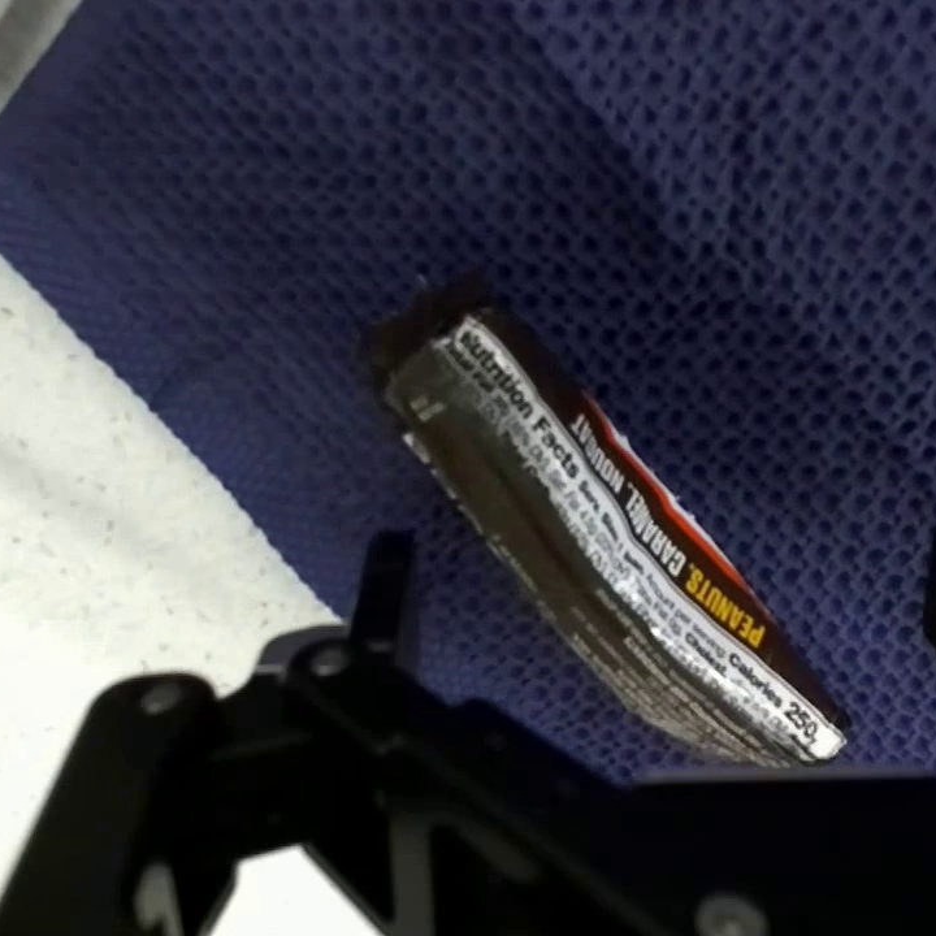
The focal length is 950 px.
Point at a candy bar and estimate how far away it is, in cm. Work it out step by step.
Pixel: (610, 558)
Edge pixels: (534, 602), (667, 490)
Apparent span = √((667 − 534)² + (602 − 490)²) = 174 px
Actual span ≈ 3.4 cm
Depth = focal length × actual span ÷ apparent span = 950 × 3.4 ÷ 174 = 18.6 cm
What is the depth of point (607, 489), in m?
0.174
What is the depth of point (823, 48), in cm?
15.2
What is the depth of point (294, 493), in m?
0.209
